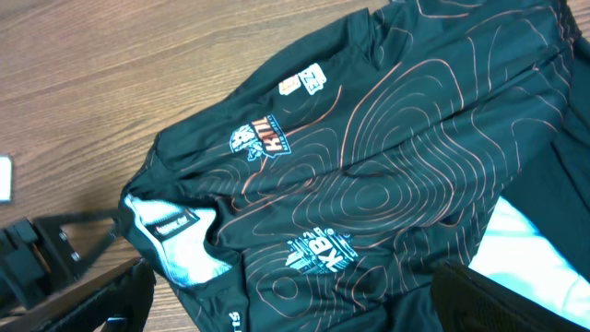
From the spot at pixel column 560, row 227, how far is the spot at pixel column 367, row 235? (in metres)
about 0.163 m
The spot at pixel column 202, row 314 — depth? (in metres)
about 0.307 m
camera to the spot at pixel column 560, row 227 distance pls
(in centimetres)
about 25.6 cm
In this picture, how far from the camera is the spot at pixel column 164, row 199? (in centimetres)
about 34.8 cm
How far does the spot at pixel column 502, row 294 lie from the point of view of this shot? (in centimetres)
about 6.8 cm
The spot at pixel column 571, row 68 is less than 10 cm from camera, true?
no
